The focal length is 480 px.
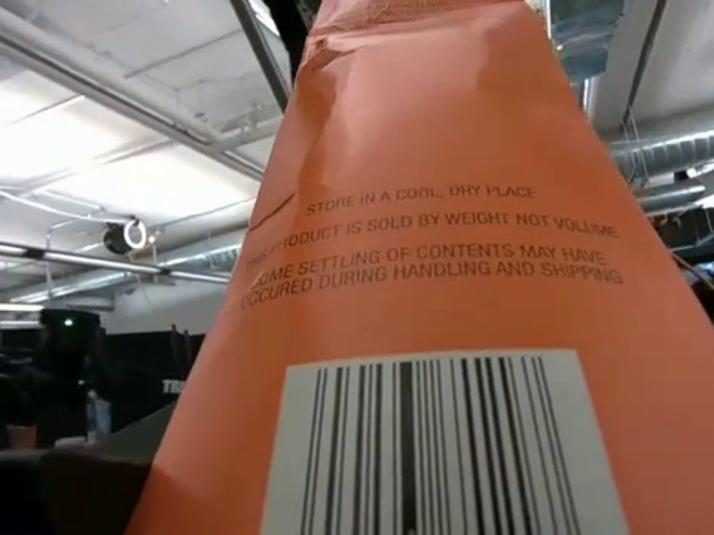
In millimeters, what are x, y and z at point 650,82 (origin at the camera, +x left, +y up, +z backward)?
(-2505, 1580, -3893)

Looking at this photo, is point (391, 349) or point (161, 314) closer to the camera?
point (391, 349)

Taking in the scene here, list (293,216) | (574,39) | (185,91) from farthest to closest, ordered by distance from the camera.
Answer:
1. (185,91)
2. (574,39)
3. (293,216)

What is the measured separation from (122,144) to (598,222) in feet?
14.005

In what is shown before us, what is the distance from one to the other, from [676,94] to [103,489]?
5.190 metres

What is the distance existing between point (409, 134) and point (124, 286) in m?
5.785

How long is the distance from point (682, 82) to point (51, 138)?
504.7cm

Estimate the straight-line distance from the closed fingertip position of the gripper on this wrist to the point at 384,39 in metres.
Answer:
0.076

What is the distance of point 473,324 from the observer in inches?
2.48

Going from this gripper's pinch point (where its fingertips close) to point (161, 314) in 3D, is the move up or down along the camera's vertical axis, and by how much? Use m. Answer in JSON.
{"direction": "down", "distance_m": 0.464}

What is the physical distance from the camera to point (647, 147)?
438.2 centimetres

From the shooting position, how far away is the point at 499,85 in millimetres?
98

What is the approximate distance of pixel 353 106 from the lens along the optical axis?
0.327 ft

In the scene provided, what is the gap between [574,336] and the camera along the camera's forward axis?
61 mm

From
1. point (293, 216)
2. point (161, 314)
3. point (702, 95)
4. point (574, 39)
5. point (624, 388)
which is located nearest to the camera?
point (624, 388)

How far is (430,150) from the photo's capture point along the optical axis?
3.36 inches

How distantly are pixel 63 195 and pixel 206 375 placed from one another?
16.627ft

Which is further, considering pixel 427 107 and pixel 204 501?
pixel 427 107

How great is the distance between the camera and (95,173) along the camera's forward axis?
163.58 inches

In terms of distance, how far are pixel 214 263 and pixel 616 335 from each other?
5.433 m

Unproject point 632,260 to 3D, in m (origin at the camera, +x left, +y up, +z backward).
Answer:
(-0.043, 0.001, -0.071)

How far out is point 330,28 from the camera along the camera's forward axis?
5.07 inches

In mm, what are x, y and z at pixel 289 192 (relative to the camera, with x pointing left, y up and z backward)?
(12, 14, -91)

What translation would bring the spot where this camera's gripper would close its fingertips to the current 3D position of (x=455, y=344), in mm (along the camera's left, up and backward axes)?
(7, 9, 46)

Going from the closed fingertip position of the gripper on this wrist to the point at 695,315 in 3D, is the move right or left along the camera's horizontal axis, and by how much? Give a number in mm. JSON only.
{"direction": "right", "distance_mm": 30}

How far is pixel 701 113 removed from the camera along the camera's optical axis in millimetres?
4250
